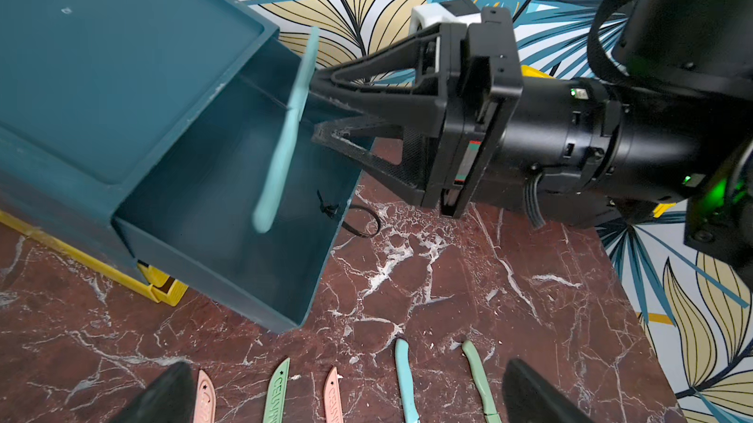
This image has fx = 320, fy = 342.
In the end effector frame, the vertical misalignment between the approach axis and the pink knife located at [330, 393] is 263 millimetres down.
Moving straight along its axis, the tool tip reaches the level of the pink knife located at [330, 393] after 162 millimetres.
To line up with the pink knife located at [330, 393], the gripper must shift left.
